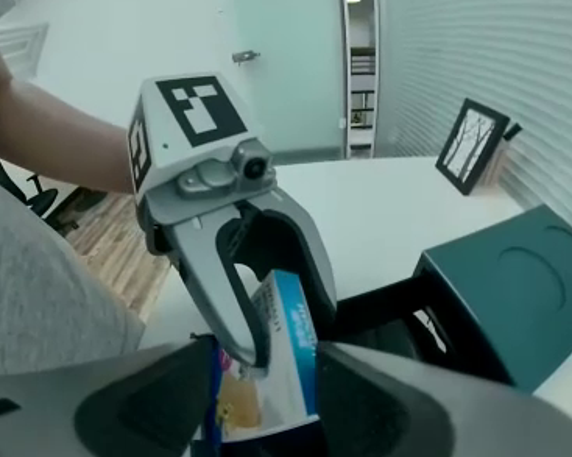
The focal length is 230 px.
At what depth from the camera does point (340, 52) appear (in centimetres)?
168.2

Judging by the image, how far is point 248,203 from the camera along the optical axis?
0.171m

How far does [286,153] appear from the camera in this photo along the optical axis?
226.1 centimetres

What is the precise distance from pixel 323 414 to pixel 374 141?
1397 millimetres

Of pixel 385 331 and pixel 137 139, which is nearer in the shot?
pixel 137 139

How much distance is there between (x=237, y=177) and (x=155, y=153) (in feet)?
0.191

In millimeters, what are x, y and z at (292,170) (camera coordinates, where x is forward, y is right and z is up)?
(508, 15, 127)

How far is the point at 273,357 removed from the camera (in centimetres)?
11.5

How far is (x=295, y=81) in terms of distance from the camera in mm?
1838

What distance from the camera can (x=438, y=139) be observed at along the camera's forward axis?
2.141ft

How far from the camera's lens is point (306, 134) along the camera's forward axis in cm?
214.5

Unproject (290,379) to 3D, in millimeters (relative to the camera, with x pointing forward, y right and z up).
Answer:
(102, 3, -73)

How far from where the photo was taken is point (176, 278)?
0.310 meters

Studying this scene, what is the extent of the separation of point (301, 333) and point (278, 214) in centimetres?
9.0

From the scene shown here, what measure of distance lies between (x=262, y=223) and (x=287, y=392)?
0.372ft

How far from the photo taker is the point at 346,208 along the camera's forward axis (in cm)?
38.8

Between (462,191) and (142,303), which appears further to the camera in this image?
(142,303)

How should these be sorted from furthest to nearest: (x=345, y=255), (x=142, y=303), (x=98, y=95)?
1. (x=98, y=95)
2. (x=142, y=303)
3. (x=345, y=255)

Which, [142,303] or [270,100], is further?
[270,100]

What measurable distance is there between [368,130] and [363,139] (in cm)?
11.2

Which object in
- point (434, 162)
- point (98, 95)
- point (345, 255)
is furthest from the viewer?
point (98, 95)

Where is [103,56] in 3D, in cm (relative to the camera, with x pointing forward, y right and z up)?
(156.6, -172.4, 167.2)

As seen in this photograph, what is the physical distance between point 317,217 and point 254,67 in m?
1.954
